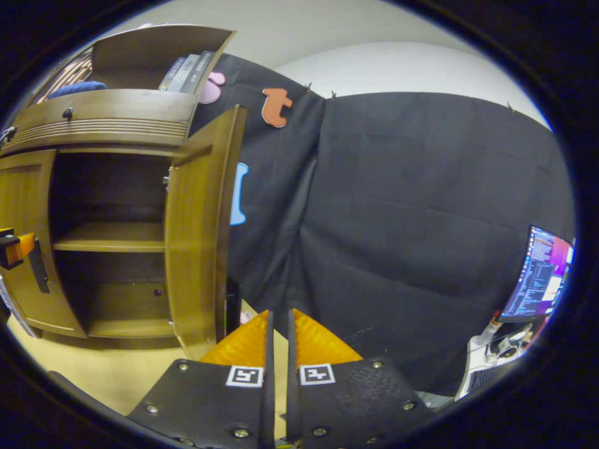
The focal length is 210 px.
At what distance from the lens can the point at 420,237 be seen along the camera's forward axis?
667 millimetres

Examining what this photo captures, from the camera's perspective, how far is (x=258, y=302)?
1066 millimetres

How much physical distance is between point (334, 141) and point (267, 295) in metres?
1.07

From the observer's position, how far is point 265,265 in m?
1.03

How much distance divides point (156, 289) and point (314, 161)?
103.2cm

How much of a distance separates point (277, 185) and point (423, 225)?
0.69 m

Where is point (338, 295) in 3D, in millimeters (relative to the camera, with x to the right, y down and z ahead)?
(195, 383, 889)

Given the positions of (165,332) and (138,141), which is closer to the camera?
(138,141)

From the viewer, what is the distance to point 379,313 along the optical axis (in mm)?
735

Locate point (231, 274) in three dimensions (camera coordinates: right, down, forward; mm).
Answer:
(-334, 279, 908)

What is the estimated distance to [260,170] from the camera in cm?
88.6

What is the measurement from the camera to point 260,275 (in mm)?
1028

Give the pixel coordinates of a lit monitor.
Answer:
(535,272)

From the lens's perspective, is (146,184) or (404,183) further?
(404,183)

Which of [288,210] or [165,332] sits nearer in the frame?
[165,332]

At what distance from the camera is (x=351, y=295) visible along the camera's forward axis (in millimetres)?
841

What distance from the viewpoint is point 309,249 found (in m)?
1.03

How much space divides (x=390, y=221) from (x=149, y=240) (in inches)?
32.30
